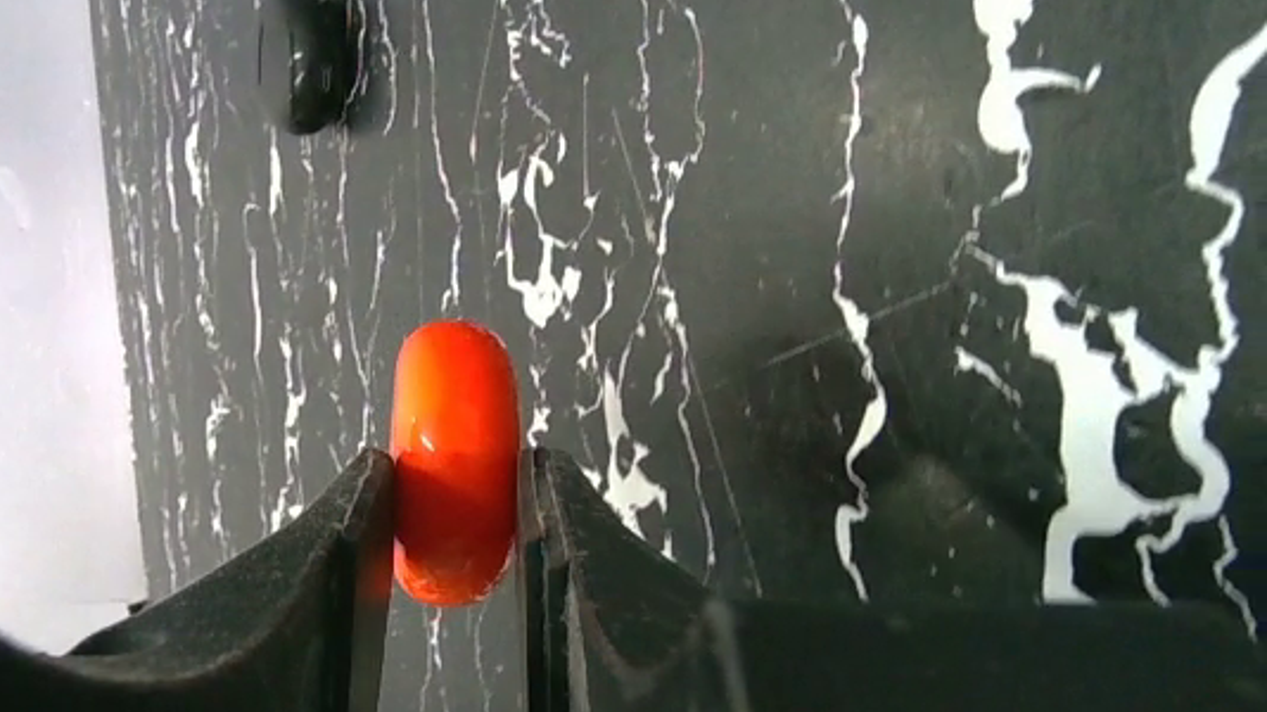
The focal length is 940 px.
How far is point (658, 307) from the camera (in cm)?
19.1
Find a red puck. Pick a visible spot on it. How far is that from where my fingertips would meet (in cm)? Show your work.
Where the fingertips would meet: pixel (458, 465), depth ≈ 14.9 cm
Red puck: pixel (456, 404), depth ≈ 14.4 cm
Forward = object depth - fingertip depth = 14.4 - 14.9 = -0.5 cm
Right of the fingertips ≈ 0.0 cm
Down from the fingertips ≈ -1.0 cm
Total distance = √(forward² + right² + down²) = √((-0.5)² + 0.0² + (-1.0)²) = 1.1 cm
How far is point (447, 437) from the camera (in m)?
0.142
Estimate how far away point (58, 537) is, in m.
0.739
